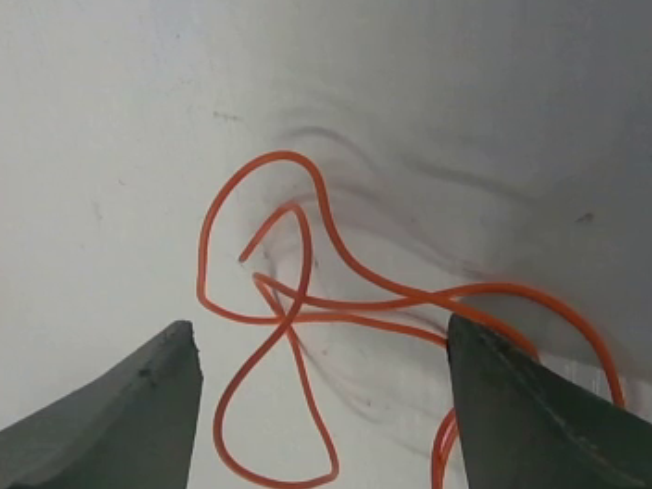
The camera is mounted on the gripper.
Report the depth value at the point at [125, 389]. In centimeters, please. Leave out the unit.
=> 10.4
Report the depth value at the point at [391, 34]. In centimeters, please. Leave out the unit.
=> 12.8
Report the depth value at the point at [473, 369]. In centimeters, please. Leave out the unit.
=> 12.7
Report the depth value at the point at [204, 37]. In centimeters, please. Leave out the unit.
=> 16.1
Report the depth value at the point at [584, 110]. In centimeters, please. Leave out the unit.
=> 11.2
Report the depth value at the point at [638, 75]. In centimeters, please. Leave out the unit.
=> 10.4
